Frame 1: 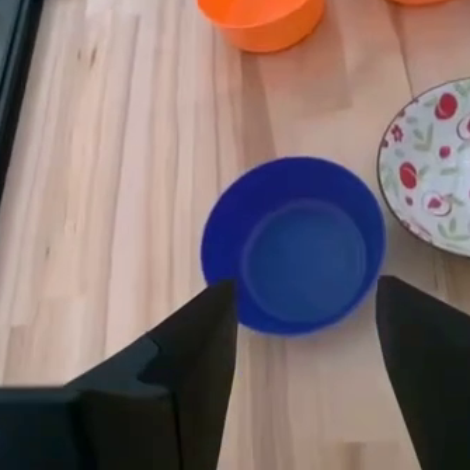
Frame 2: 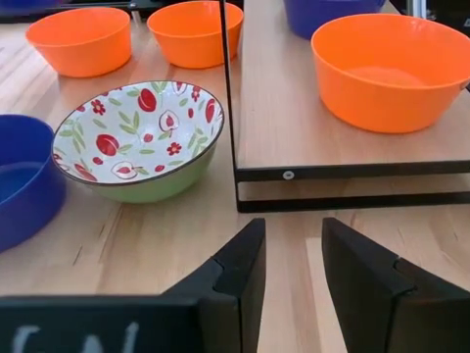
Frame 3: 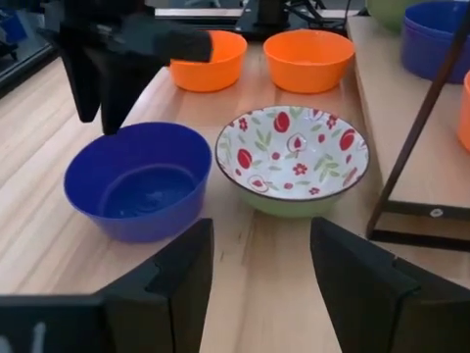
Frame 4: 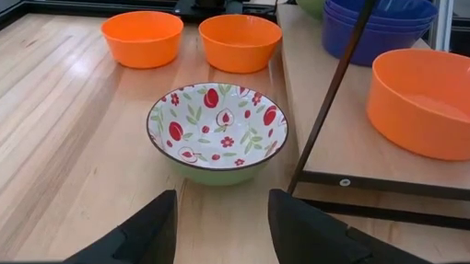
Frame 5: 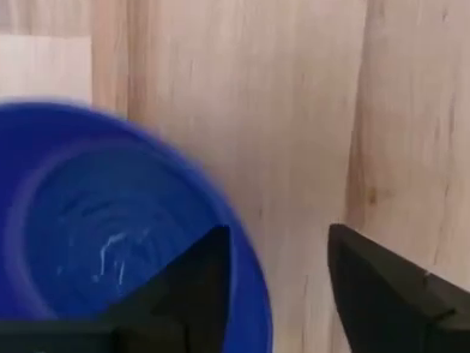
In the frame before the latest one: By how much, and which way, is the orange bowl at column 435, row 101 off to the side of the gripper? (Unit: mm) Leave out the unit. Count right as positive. 220
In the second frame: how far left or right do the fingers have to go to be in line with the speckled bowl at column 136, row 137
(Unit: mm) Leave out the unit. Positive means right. -124
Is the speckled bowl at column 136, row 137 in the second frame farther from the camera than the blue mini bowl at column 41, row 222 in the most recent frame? yes
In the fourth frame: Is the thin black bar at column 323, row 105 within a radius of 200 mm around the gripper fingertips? yes
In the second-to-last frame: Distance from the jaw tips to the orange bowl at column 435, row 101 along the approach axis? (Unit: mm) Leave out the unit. 191
